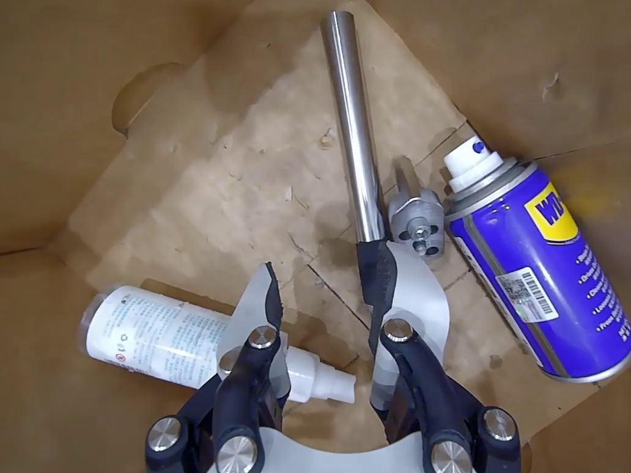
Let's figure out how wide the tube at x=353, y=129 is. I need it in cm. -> 1.5
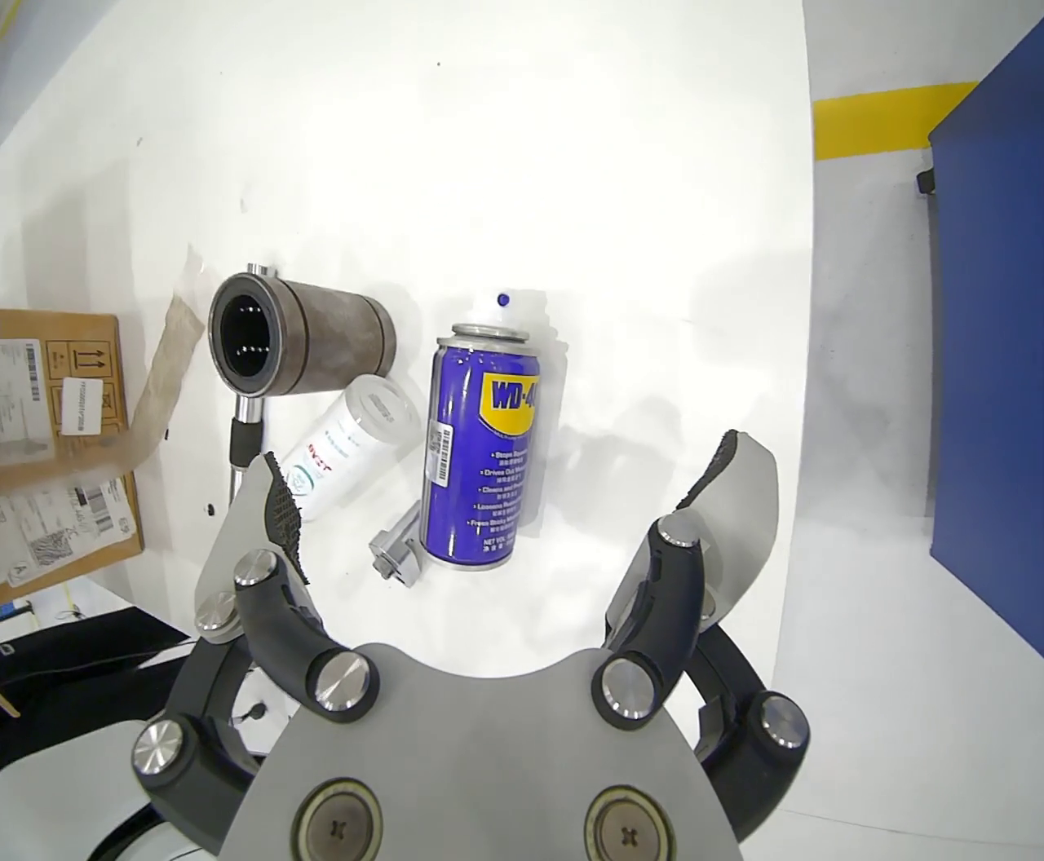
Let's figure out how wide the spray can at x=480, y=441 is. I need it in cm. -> 4.2
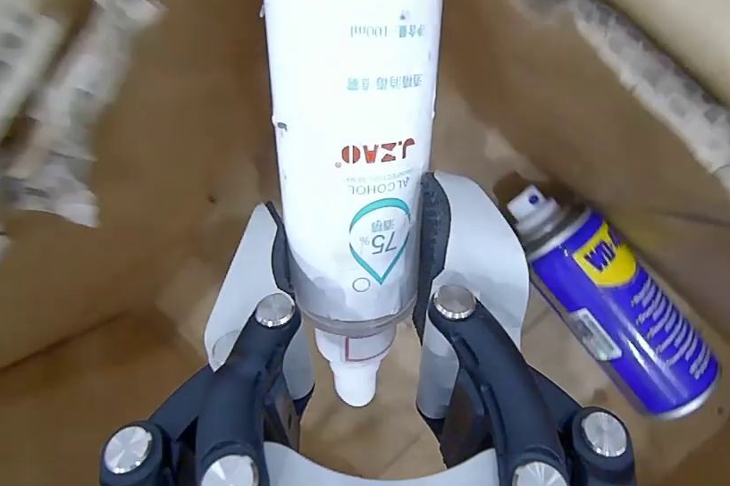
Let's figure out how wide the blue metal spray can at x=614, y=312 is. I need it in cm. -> 4.4
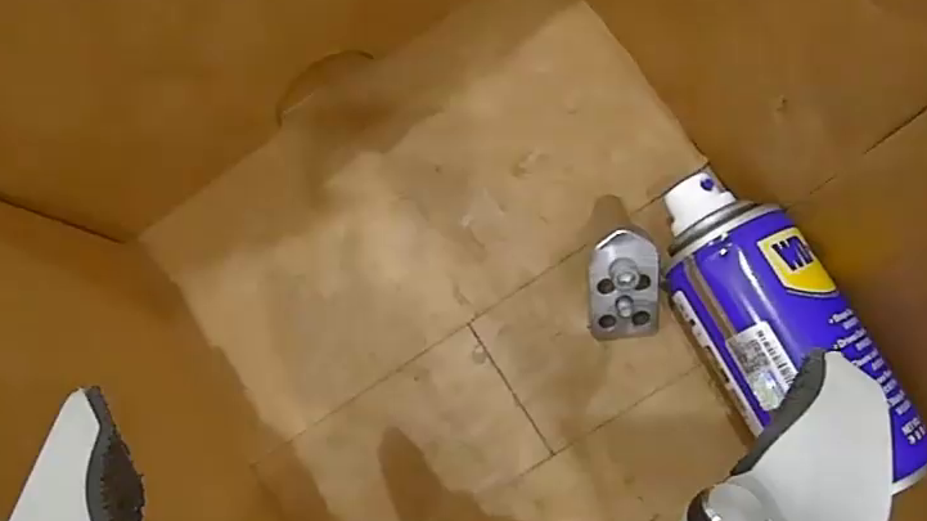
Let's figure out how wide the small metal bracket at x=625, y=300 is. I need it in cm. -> 2.5
